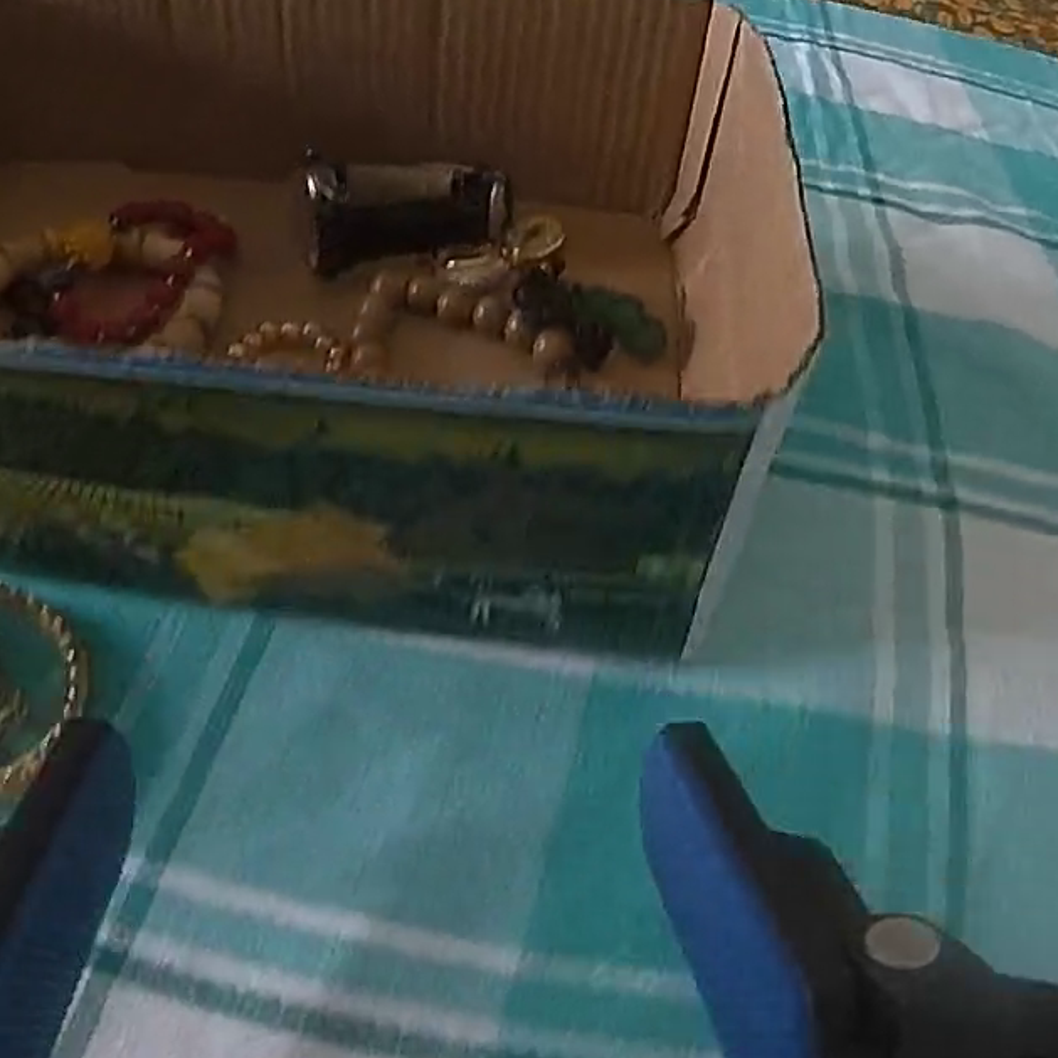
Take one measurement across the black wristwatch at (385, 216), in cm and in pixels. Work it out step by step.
Actual span ≈ 6.7 cm
Endpoints: (308, 216), (512, 216)
Span in the image = 512 − 308 = 204 px
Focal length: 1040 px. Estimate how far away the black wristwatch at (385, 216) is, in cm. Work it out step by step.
Distance from the camera = focal length × actual span / span in the image = 1040 × 6.7 / 204 = 34.2 cm
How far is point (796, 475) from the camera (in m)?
0.284
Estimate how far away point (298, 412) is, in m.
0.197
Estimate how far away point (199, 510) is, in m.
0.227
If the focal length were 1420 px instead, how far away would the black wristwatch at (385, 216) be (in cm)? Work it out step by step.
Distance from the camera = focal length × actual span / span in the image = 1420 × 6.7 / 204 = 46.6 cm
